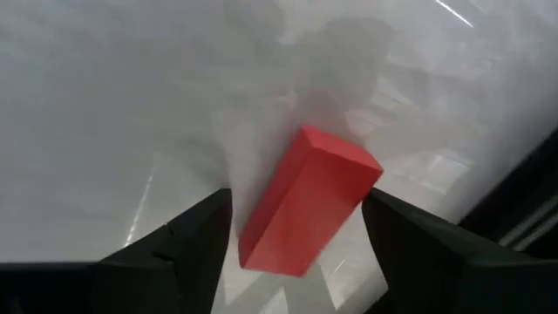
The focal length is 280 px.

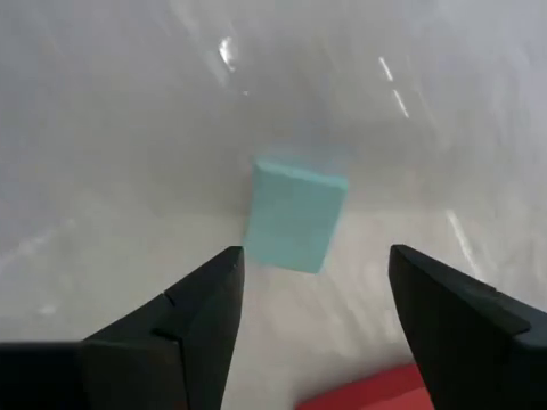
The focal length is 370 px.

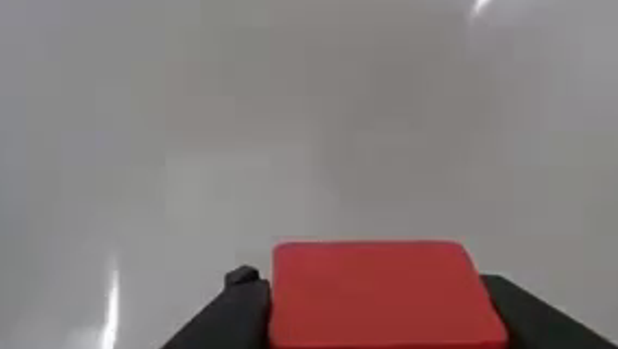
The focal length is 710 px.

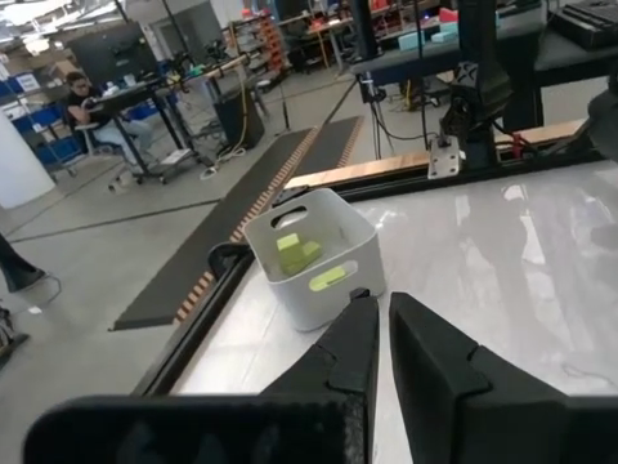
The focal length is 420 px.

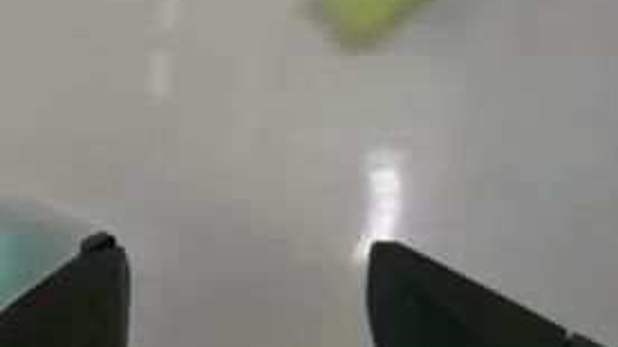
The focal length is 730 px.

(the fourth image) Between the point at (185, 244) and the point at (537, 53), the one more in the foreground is the point at (537, 53).
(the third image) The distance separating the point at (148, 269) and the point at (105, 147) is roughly 4.5 centimetres.
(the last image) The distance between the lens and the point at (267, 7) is 28.5 centimetres.
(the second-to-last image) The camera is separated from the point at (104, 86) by 434.9 centimetres.
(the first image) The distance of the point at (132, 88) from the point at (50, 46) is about 2.4 centimetres.
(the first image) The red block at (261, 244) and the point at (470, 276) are 7.0 centimetres apart.
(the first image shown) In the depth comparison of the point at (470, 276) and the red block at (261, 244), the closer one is the point at (470, 276).
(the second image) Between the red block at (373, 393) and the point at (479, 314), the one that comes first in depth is the point at (479, 314).
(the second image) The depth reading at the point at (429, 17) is 11.7 centimetres.
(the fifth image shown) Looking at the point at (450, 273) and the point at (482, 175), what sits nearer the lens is the point at (450, 273).
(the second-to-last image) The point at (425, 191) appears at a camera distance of 66.9 centimetres.
